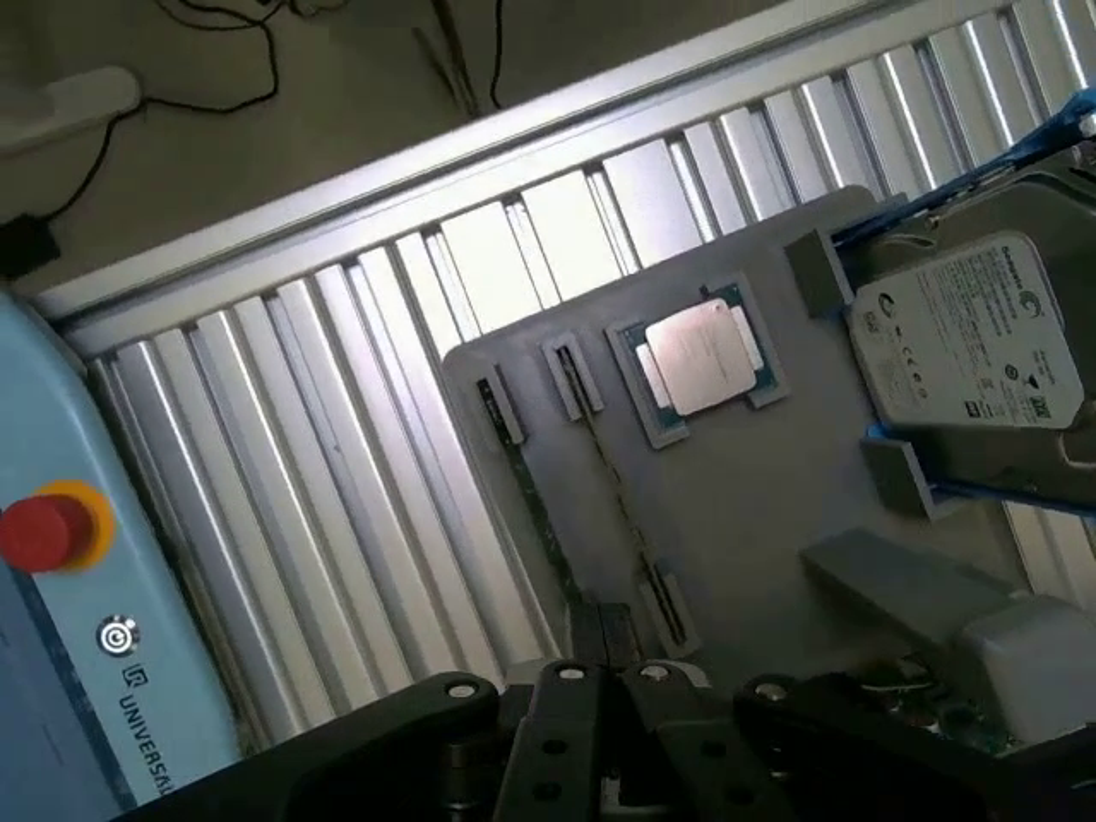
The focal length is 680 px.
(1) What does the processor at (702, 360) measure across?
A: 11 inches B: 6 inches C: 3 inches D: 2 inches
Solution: D
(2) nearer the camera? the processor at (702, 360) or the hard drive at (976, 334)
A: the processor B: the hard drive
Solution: B
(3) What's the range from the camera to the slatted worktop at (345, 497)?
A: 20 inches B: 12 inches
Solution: B
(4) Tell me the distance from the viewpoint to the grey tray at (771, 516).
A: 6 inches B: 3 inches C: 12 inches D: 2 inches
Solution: C
